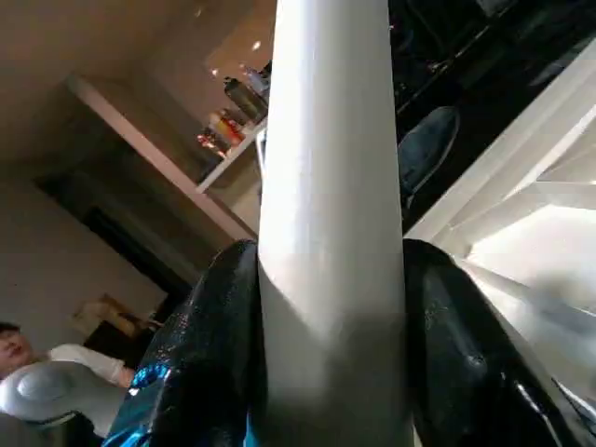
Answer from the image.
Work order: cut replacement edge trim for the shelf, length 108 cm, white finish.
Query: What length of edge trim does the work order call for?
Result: The work order calls for 108 cm of edge trim.
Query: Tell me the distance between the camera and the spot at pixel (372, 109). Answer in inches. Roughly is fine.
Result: 4 inches
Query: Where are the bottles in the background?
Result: On a pale shelf or ledge
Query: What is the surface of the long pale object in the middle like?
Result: It looks smooth and plain, with soft shading along it.
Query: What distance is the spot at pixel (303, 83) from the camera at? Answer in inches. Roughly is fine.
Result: 4 inches
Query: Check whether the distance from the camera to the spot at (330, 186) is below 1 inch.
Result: No
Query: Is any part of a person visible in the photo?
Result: Yes, a person is partly visible at the lower left edge.
